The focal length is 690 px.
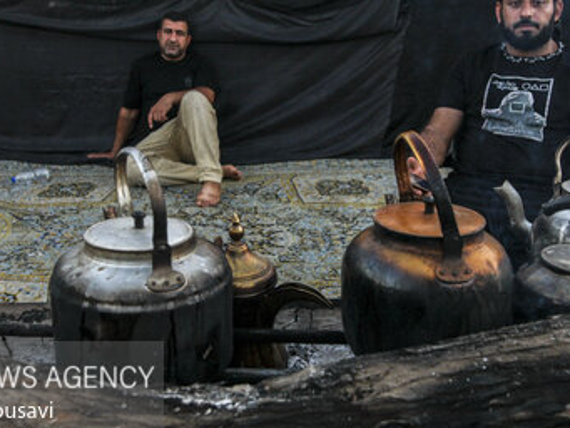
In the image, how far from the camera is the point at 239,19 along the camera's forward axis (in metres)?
5.49

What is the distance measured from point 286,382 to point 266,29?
172 inches

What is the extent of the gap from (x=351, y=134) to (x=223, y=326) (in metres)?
4.14

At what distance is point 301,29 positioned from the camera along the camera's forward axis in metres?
5.50

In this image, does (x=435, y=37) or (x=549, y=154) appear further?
(x=435, y=37)

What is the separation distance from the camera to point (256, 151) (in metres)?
5.79

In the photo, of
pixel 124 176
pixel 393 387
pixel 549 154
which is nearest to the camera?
pixel 393 387

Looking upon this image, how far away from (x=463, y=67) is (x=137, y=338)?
219 centimetres

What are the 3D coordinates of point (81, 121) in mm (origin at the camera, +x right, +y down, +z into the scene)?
(-1715, -785, 5850)

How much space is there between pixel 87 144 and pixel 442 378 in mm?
4826

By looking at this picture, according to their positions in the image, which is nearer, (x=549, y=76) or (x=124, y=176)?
(x=124, y=176)

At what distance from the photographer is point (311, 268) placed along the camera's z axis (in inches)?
141

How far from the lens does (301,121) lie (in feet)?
19.0

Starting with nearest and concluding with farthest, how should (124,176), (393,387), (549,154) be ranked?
(393,387) → (124,176) → (549,154)

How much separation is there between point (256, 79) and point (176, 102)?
82 centimetres

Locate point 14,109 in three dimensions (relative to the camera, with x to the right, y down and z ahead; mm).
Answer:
(-2284, -886, 5882)

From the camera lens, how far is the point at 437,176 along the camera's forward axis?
5.26 ft

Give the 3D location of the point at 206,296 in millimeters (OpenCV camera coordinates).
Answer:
(-191, 201, 1704)

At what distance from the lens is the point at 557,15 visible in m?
3.07

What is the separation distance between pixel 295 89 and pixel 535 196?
10.0 feet

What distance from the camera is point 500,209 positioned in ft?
9.76

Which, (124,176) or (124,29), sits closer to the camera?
(124,176)

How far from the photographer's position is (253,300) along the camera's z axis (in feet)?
6.83
